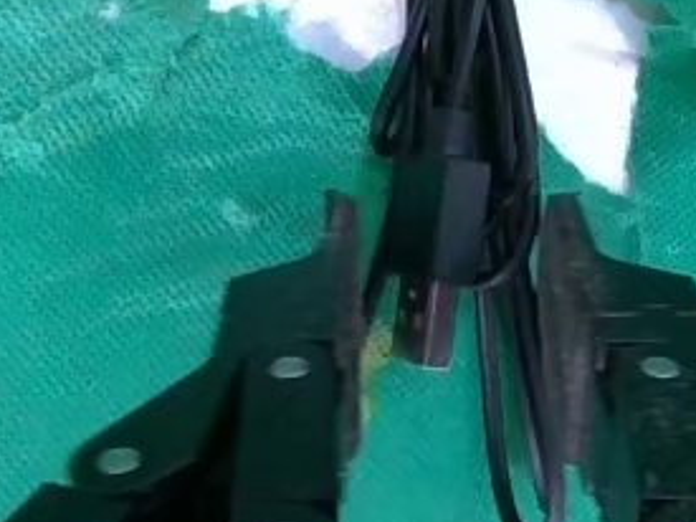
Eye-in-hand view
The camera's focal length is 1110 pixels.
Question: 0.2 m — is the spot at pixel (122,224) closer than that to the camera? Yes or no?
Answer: Yes.

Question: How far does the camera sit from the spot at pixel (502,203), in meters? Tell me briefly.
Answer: I'd say 0.148 m.

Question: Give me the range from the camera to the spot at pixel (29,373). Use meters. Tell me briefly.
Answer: Its depth is about 0.155 m.

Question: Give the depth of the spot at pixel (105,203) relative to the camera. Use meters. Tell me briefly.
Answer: It's roughly 0.156 m from the lens.

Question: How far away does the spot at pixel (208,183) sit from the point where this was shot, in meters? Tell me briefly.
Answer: It's about 0.160 m away.

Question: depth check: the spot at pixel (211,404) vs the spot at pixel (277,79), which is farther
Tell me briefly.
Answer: The spot at pixel (277,79), I'd say.

